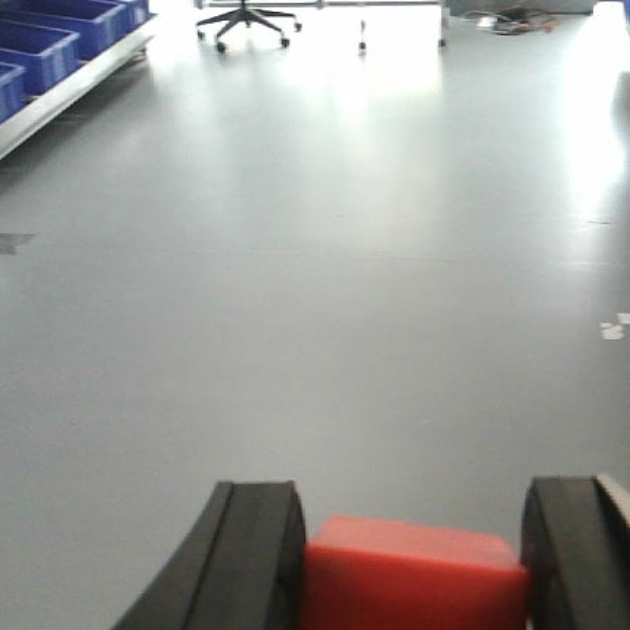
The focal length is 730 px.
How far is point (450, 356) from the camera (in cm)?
177.4
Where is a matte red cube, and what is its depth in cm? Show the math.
Location: (412, 608)
Opposite edges: (301, 611), (524, 626)
Size in the image = sqrt((524 - 301)^2 + (626 - 611)^2) = 224 px
Physical size: about 3.2 cm
Distance from the camera = focal length * physical size / size in the image = 730 * 3.2 / 224 = 10.4 cm
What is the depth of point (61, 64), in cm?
292.0
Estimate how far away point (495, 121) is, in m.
3.083
